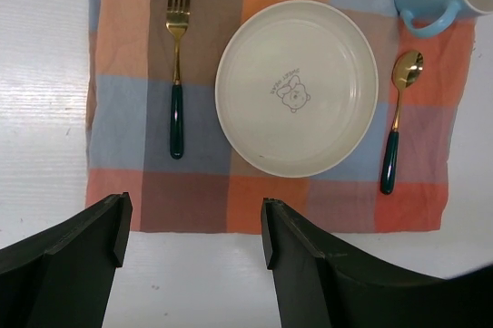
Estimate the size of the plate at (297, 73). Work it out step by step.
Physical span ≈ 19.8 cm
Opposite edges: (296, 0), (296, 177)
Apparent span = 177 - 0 = 177 px
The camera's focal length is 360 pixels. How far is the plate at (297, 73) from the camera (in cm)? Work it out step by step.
Distance from the camera = focal length × physical span / apparent span = 360 × 19.8 / 177 = 40.3 cm
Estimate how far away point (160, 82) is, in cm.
38.8
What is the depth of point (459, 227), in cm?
51.7
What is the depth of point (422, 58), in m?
0.44
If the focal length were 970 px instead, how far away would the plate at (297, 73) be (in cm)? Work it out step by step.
Distance from the camera = focal length × physical span / apparent span = 970 × 19.8 / 177 = 108.5 cm
